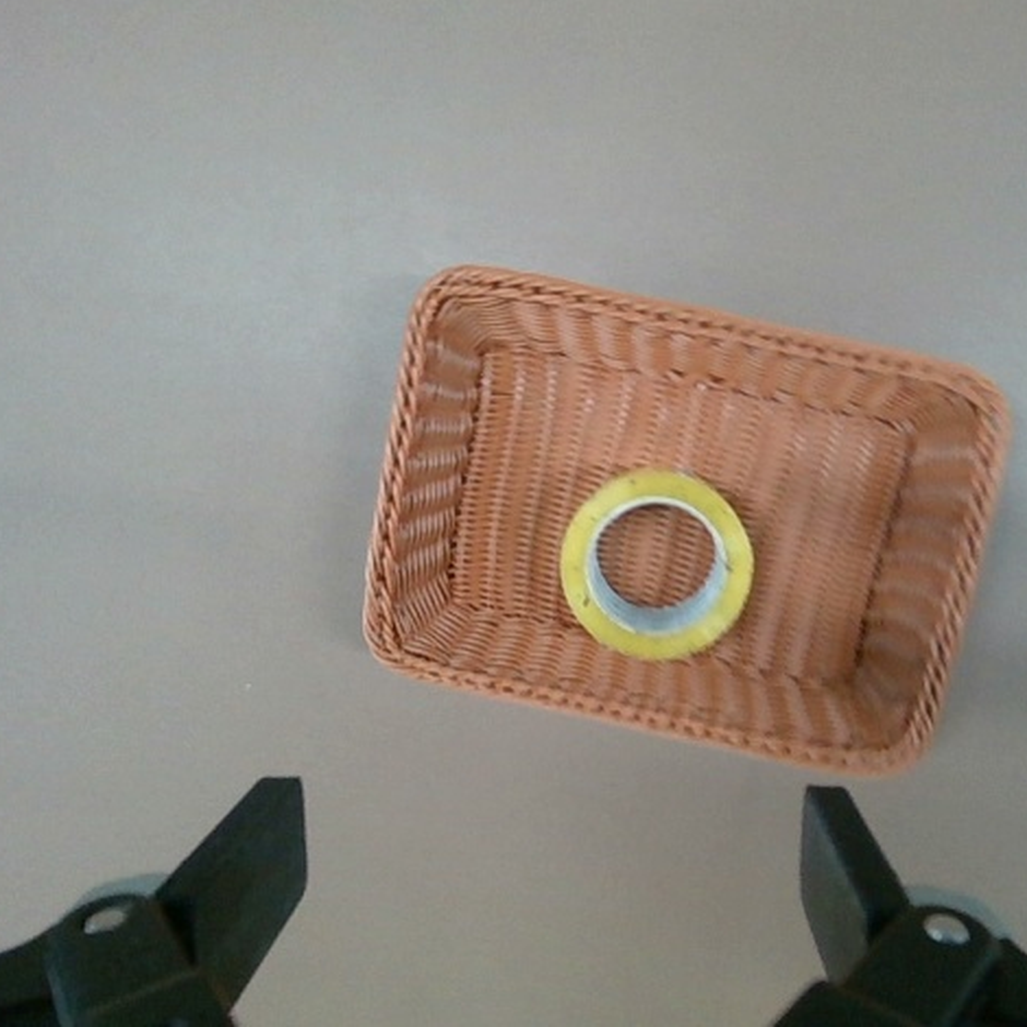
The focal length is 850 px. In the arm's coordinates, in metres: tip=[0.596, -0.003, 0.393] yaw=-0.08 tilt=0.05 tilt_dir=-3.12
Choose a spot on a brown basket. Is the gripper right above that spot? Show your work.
Brown basket: pixel (855, 457)
Spot straight below the gripper: (623, 551)
Offset right in the image ≈ 0.147 m
Offset up in the image ≈ 0.059 m
Image right, in the arm's axes = (cos(yaw), sin(yaw)) = (cos(-0.08), sin(-0.08)) = (0.997, -0.080)
Image up, in the arm's axes = (-sin(yaw), cos(yaw)) = (0.080, 0.997)
Move = offset right * image right + offset up * image up = 0.147 * (0.997, -0.080) + 0.059 * (0.080, 0.997) = (0.151, 0.047) m
Goal = tip + move = (0.596, -0.003) + (0.151, 0.047) = (0.747, 0.044) m
Length of the move = sqrt(0.151^2 + 0.047^2) = 0.158 m
Lined up (within 0.02 m)? 0.158 >= 0.02, so no
